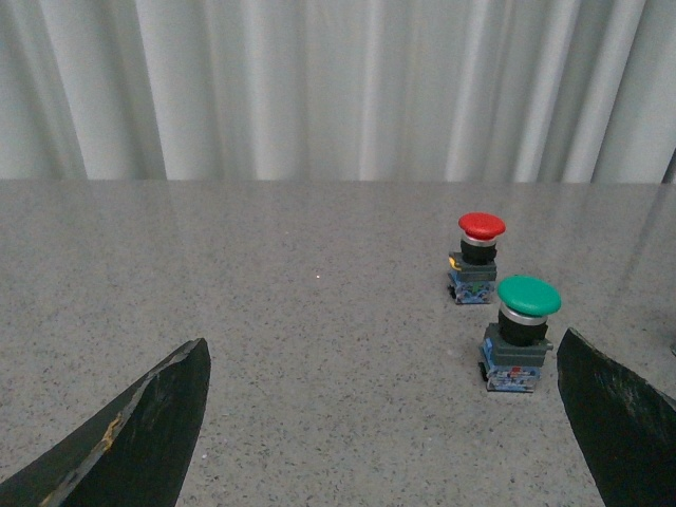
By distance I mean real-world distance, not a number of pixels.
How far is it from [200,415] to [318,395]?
7.80 inches

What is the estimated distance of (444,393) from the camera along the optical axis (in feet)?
0.937

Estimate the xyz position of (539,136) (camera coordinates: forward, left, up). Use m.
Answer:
(0.639, -0.308, 0.188)

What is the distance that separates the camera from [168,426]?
7.9cm

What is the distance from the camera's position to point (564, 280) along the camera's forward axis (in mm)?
416

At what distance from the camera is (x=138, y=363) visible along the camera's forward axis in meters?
0.307

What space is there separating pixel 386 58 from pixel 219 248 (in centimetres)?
35.2

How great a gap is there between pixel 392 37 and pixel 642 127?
0.412 meters

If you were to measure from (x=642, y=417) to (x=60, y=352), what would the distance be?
36.0 centimetres

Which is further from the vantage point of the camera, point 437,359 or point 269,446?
point 437,359

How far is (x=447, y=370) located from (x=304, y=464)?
124mm

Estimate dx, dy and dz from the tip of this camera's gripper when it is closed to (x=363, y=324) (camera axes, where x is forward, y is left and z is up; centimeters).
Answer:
(24.7, -1.3, -3.2)

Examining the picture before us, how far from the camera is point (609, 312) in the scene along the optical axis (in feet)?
1.213

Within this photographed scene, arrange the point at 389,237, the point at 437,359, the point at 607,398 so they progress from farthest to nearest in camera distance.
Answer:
the point at 389,237
the point at 437,359
the point at 607,398

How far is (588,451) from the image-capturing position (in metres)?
0.088

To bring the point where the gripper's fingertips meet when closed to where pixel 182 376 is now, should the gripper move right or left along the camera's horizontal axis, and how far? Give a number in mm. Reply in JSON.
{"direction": "left", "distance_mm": 39}

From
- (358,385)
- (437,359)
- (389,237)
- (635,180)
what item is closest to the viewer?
(358,385)

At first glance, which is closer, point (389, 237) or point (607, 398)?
point (607, 398)

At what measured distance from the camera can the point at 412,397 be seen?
28.1 cm

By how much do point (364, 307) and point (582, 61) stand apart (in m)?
0.523

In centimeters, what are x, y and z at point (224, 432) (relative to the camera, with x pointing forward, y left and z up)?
(25.6, 6.9, -10.5)

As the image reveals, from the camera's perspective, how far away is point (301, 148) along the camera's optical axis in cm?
65.1

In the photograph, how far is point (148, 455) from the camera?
0.073 m

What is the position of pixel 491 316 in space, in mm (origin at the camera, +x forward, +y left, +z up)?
(361, -132, -49)

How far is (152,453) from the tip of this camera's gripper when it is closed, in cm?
5.2

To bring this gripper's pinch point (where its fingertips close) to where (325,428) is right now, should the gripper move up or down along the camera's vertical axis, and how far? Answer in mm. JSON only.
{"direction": "down", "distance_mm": 83}
